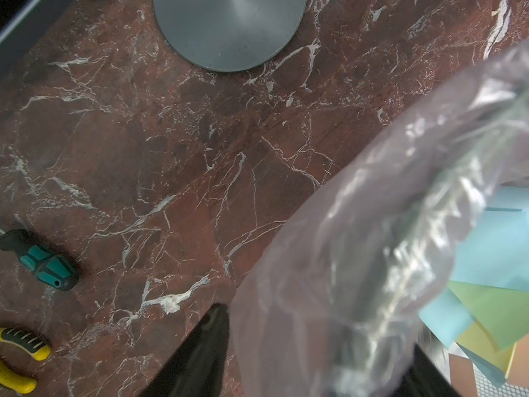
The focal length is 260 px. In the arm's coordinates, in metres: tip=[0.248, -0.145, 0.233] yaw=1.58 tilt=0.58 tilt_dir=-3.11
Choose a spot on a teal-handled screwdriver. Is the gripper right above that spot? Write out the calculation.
Teal-handled screwdriver: pixel (50, 268)
Going straight down, the gripper lands at: (299, 231)
Error right in the picture ≈ -0.289 m
Error up in the picture ≈ -0.034 m
Picture right, in the arm's axes = (cos(yaw), sin(yaw)) = (cos(1.58), sin(1.58)) = (-0.009, 1.000)
Picture up, in the arm's axes = (-sin(yaw), cos(yaw)) = (-1.000, -0.009)
Move = error right × picture right + error up × picture up = -0.289 × (-0.009, 1.000) + (-0.034) × (-1.000, -0.009) = (0.037, -0.289) m
New position = tip + move = (0.248, -0.145) + (0.037, -0.289) = (0.285, -0.434) m
Length of the move = √(0.037² + (-0.289)²) = 0.291 m
Lined up (within 0.02 m)? 0.291 ≥ 0.02, so no
